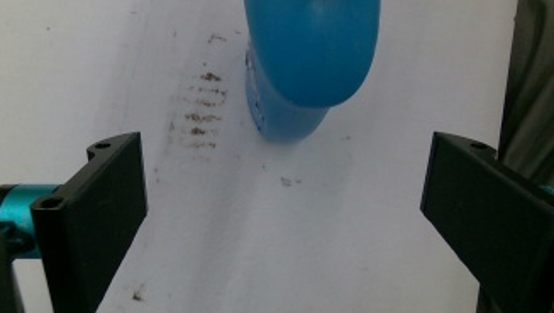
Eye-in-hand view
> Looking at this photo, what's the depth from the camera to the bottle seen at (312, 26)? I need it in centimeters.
12.9 cm.
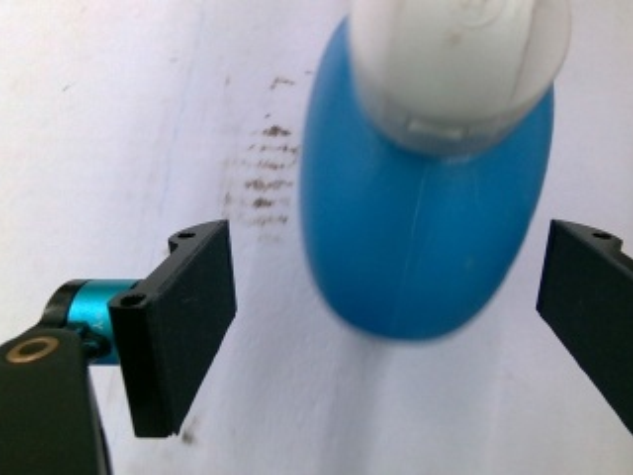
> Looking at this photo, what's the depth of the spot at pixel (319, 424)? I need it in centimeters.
23.1 cm.
